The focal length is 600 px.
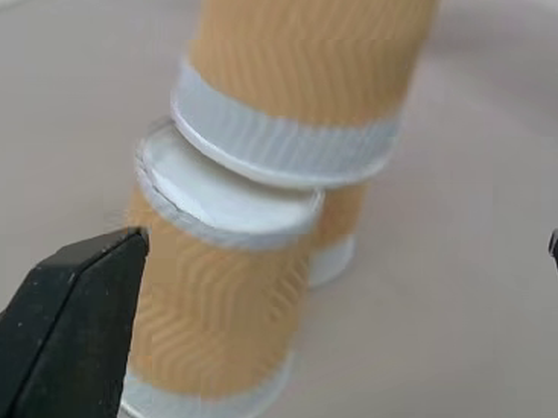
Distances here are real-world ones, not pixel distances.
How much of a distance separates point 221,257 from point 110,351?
0.079 meters

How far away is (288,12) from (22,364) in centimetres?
10.8

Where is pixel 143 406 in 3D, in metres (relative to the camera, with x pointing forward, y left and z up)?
(0.197, 0.044, -0.064)

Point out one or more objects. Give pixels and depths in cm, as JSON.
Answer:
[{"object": "top cup", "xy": [313, 14], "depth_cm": 14.5}]

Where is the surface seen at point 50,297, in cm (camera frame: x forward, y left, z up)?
(7.2, 2.7, -1.0)

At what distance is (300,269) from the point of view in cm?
18.1

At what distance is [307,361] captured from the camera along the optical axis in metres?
0.225

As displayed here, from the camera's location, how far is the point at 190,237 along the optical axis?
16.0 cm

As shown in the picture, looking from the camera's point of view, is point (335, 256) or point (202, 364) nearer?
point (202, 364)

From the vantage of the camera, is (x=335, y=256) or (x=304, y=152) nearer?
(x=304, y=152)

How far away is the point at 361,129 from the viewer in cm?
16.5

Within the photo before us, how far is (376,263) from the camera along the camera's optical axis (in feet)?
0.897

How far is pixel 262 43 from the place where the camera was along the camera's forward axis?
0.495 ft

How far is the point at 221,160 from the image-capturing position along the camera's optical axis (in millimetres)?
167

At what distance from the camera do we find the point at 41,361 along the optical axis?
64 mm

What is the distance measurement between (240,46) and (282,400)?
0.123 m

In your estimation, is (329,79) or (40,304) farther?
(329,79)
